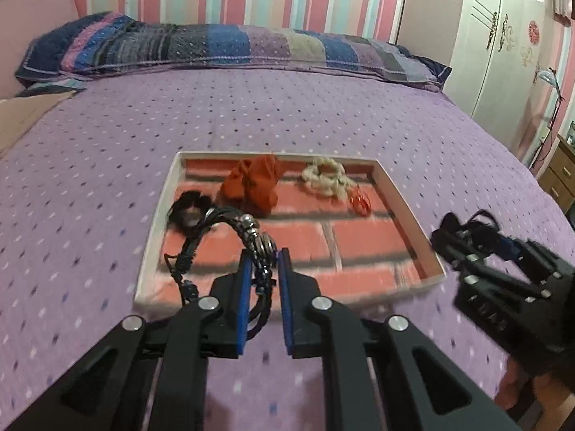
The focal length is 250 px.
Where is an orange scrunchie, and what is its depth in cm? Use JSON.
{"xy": [252, 182], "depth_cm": 31.0}
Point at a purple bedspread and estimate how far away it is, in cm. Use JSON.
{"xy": [71, 235], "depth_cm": 25.9}
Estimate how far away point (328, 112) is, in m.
0.618
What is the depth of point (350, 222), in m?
0.331
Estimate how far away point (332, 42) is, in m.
0.980
